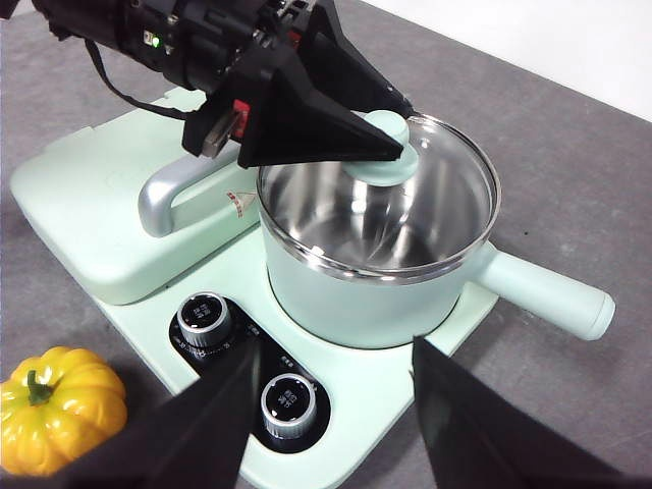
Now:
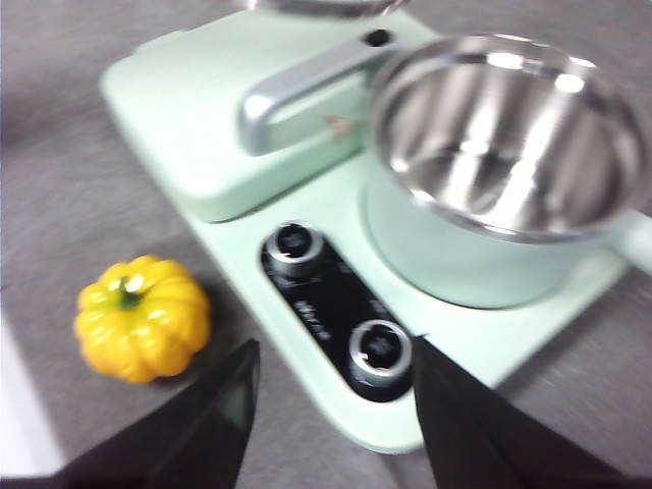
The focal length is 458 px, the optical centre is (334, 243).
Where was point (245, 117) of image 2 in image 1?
[148, 203]
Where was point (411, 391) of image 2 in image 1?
[323, 438]
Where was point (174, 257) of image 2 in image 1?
[88, 344]
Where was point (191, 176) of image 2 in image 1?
[97, 263]
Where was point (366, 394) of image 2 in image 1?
[279, 448]
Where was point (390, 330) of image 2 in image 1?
[297, 382]
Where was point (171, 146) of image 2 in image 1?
[77, 237]
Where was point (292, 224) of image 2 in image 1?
[201, 296]
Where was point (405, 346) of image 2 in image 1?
[311, 395]
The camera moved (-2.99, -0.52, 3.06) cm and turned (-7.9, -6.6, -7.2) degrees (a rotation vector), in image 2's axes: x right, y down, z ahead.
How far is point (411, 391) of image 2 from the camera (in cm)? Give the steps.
Same point in image 1: (323, 438)
Lens distortion: small
With the camera's turn undone = (323, 438) rotated by (7.9, 6.6, 7.2) degrees = (356, 368)
Shift in x = 356 - 411 = -55 px
Pixels from centre = 356 - 334 = 22 px
Depth = (focal length * move right - pixels from centre * move ahead) / shift = (458 * (-2.99) - 22 * 3.06) / (-55) = (-1369.42 - 67.32) / (-55) = -1436.74 / (-55) = 26.1 cm
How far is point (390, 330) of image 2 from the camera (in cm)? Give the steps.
Same point in image 1: (297, 382)
Lens distortion: small
With the camera's turn undone = (297, 382) rotated by (7.9, 6.6, 7.2) degrees = (337, 313)
Shift in x = 337 - 390 = -53 px
Pixels from centre = 337 - 334 = 3 px
Depth = (focal length * move right - pixels from centre * move ahead) / shift = (458 * (-2.99) - 3 * 3.06) / (-53) = (-1369.42 - 9.18) / (-53) = -1378.6 / (-53) = 26.0 cm
